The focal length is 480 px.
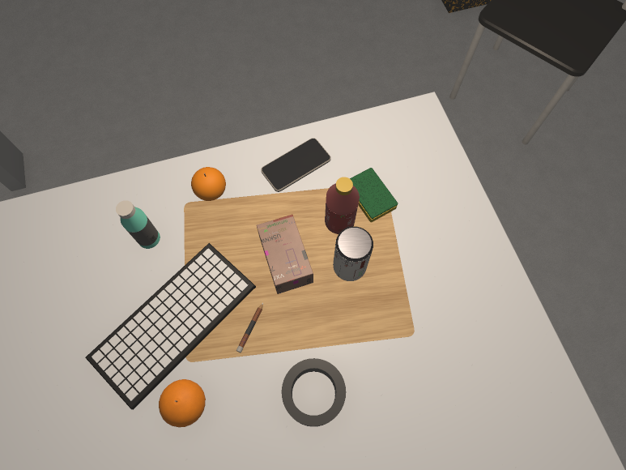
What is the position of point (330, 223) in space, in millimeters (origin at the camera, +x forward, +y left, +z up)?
(947, -34, 23)

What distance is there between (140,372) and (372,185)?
56.4 cm

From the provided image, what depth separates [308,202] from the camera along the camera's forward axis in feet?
3.29

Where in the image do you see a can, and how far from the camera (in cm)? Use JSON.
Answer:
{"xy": [352, 253], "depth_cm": 83.0}

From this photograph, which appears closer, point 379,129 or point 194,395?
point 194,395

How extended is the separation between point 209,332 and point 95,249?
0.968 feet

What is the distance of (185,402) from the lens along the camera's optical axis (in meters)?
0.79

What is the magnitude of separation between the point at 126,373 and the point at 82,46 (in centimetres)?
201.8

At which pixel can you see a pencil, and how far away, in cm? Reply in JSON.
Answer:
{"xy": [249, 329], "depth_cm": 89.2}

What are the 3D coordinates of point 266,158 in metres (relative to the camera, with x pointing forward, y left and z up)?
(1.046, 0.102, 0.166)

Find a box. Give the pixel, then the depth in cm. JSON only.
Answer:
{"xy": [285, 254], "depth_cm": 89.8}

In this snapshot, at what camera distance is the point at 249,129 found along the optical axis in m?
2.14

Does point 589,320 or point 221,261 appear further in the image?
point 589,320

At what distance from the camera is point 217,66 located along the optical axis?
7.460ft

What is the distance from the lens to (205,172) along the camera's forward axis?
0.96 m

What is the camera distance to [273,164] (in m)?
1.03

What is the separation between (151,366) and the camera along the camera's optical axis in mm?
861

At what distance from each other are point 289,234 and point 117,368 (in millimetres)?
387

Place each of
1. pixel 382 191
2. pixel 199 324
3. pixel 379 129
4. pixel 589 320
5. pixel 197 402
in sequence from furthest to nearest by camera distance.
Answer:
pixel 589 320, pixel 379 129, pixel 382 191, pixel 199 324, pixel 197 402

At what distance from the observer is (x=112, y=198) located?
100.7 cm
